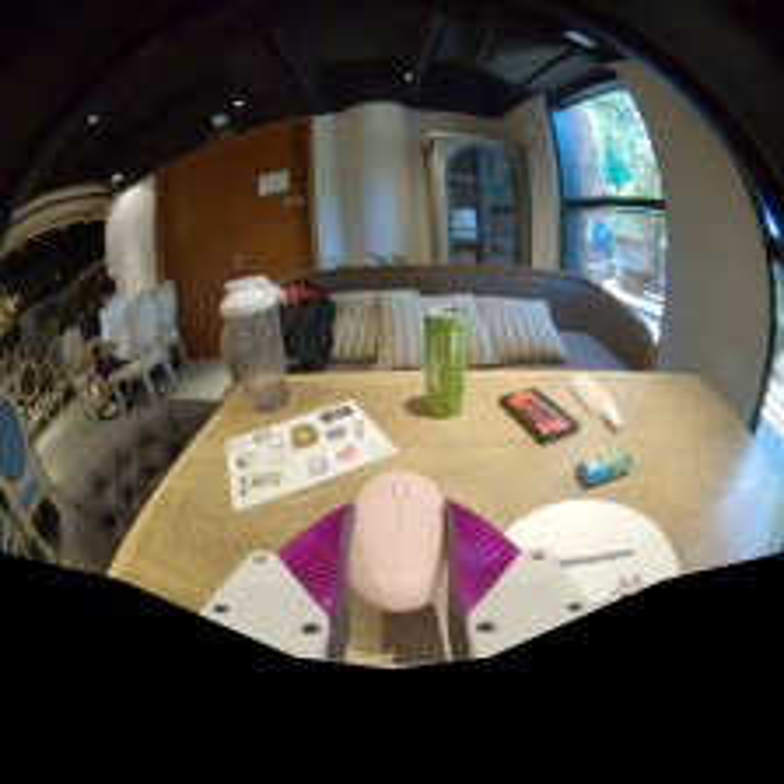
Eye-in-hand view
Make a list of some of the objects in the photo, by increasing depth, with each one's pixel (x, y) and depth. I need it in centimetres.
1. white round paper: [610, 551], 20.7 cm
2. blue green battery: [600, 470], 28.7 cm
3. sticker sheet: [281, 460], 37.3 cm
4. green can: [446, 327], 38.1 cm
5. clear shaker bottle: [250, 313], 39.7 cm
6. black red cassette tape: [544, 418], 39.9 cm
7. white glue bottle: [582, 386], 46.0 cm
8. striped pillow: [519, 330], 114.8 cm
9. striped pillow: [400, 320], 119.4 cm
10. striped pillow: [355, 337], 123.7 cm
11. black backpack: [306, 323], 125.7 cm
12. glass door cabinet: [477, 190], 209.1 cm

